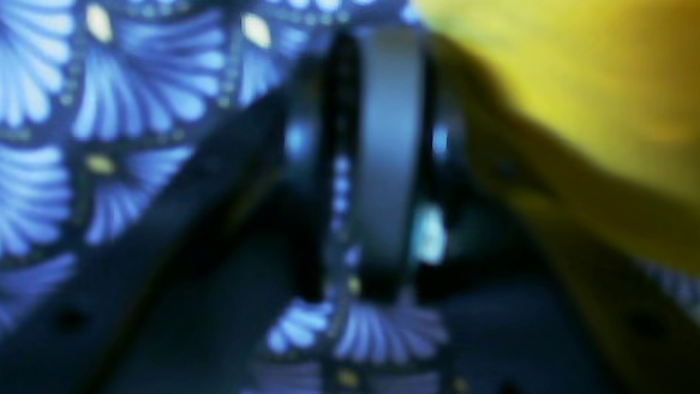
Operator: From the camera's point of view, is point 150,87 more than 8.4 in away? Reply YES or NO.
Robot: NO
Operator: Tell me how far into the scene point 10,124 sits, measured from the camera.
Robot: 5.5 in
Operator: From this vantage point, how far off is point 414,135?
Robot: 3.8 in
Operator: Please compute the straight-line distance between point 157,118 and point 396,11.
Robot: 2.2 in
